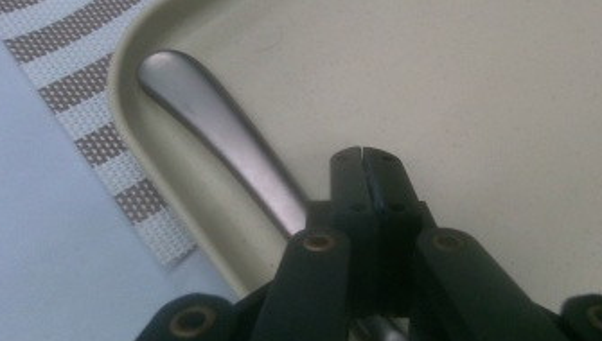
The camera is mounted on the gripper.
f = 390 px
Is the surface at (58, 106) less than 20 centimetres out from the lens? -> yep
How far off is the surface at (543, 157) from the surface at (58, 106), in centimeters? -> 15.4 centimetres
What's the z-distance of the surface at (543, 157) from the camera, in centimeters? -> Roughly 11.7 centimetres from the viewpoint.
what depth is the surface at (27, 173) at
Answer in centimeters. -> It's 12.4 centimetres away.
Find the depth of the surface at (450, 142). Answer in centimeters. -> Close to 11.9 centimetres.
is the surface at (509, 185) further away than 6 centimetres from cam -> yep
